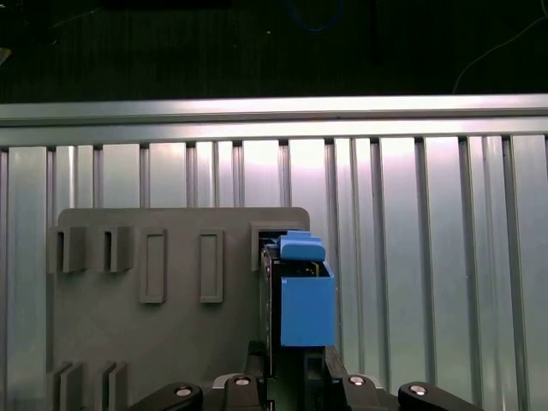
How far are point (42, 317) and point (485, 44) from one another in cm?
143.2

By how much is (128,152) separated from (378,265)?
0.235m

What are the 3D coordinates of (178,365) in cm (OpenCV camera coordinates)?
(-7.8, 12.7, 27.4)

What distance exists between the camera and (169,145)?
289 mm

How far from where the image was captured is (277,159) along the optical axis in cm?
29.2

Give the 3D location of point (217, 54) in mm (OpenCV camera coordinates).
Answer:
(-191, -516, 1119)

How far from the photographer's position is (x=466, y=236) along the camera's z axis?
11.63 inches

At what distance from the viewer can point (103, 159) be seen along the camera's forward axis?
0.945ft

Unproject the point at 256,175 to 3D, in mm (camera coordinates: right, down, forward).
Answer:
(-15, -30, 291)

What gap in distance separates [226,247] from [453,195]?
20.2 centimetres

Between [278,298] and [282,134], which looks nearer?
[278,298]

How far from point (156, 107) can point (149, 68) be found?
3.138 ft

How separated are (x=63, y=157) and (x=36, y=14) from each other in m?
1.187

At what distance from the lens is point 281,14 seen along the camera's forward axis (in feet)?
3.729

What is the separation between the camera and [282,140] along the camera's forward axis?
295mm

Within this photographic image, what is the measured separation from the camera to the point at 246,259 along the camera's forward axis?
0.279m

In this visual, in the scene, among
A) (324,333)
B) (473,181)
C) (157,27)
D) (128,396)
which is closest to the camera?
(324,333)

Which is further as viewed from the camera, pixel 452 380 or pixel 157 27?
pixel 157 27

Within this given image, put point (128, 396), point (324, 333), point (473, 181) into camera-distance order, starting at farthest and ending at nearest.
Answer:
point (473, 181)
point (128, 396)
point (324, 333)

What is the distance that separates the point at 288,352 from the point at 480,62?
1.361 meters

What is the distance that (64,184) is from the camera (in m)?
0.283

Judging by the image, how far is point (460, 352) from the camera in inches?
11.41
